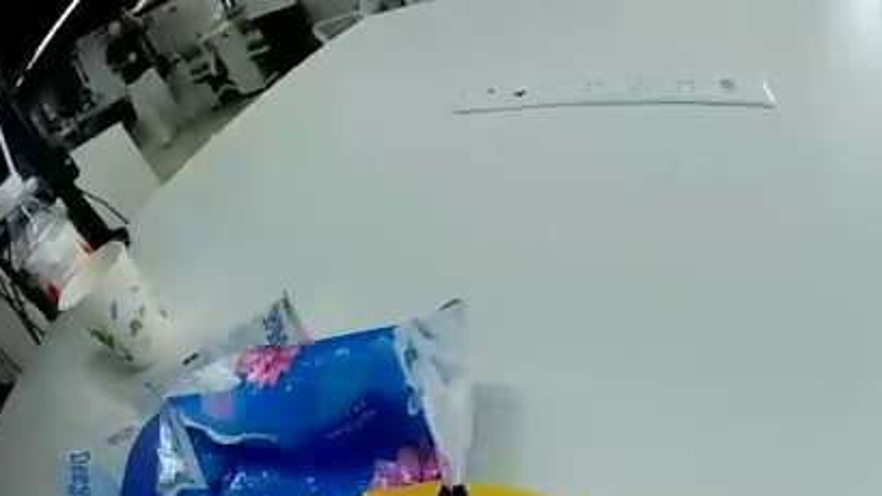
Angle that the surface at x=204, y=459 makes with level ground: 35°
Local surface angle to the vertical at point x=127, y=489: 84°
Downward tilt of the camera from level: 40°
